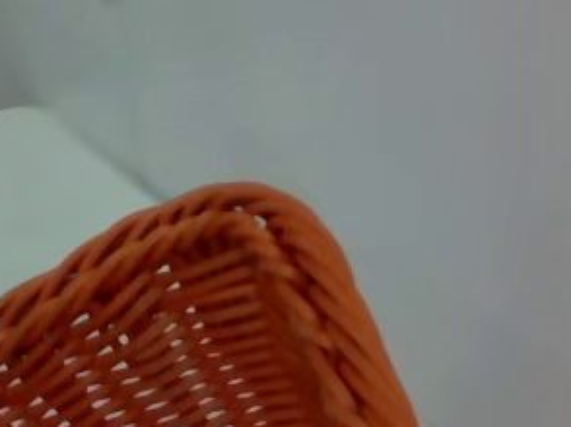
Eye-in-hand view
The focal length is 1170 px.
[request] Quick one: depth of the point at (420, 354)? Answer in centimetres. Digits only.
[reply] 49
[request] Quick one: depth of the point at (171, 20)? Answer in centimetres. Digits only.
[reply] 59
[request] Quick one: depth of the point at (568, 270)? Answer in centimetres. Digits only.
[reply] 38
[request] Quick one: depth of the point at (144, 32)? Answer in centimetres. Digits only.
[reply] 62
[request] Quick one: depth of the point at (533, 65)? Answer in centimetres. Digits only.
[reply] 36
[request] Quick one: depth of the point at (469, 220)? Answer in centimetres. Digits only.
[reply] 42
